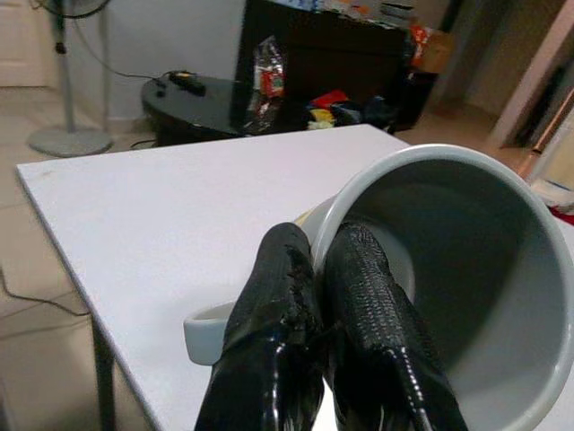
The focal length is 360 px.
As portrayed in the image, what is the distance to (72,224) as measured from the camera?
0.33 metres

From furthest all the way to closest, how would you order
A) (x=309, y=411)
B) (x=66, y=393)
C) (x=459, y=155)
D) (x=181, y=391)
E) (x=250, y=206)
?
(x=66, y=393), (x=250, y=206), (x=181, y=391), (x=459, y=155), (x=309, y=411)

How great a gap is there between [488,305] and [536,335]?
17mm

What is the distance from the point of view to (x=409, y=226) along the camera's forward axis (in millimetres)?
135

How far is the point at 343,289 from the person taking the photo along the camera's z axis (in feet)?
0.22

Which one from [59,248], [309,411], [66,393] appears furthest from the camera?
[66,393]

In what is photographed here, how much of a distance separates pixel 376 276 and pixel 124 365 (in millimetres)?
233

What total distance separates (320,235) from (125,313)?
0.791ft

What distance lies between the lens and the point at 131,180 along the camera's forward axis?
41.7 centimetres

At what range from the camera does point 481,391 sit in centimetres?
10.1

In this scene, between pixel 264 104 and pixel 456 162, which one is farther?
pixel 264 104

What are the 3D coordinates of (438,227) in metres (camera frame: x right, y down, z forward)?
(0.051, 0.005, 0.124)

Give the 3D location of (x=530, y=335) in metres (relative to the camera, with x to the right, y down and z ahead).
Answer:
(0.065, 0.033, 0.098)

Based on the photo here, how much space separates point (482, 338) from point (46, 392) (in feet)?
3.17

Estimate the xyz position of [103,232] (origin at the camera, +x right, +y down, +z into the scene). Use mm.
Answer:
(-168, 19, 339)

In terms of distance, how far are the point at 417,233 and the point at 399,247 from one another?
0.01 metres

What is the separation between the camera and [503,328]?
10.7 cm

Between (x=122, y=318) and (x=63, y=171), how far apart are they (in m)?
0.21

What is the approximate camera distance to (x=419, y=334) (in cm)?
5.8

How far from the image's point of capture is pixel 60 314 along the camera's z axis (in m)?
0.95

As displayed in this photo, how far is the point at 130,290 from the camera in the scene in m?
0.29

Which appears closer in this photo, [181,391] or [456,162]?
[456,162]

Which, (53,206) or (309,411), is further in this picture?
(53,206)
